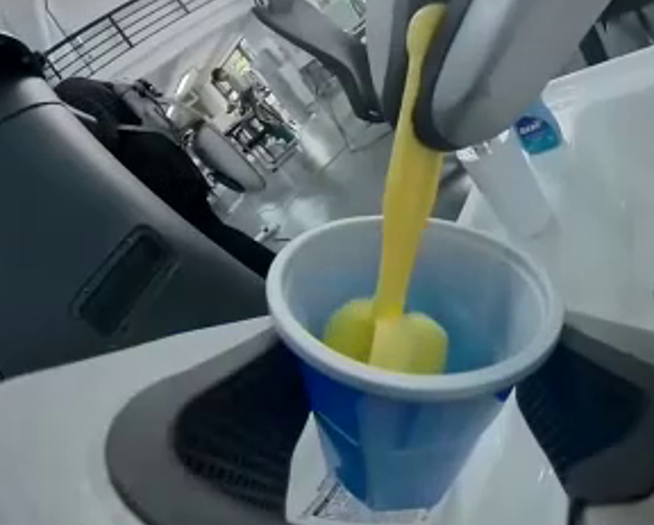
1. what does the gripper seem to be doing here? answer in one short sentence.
it seems to be putting a yellow tool into a cup or lifting it out.
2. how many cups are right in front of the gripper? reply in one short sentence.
there is one cup in front of the gripper.
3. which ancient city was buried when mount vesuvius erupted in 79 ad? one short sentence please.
pompeii was buried by the eruption of mount vesuvius.
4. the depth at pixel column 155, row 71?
468.9 centimeters.
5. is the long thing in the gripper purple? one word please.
no
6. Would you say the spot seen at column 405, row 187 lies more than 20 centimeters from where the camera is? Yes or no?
No.
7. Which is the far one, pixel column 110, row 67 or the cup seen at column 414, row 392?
Pixel column 110, row 67.
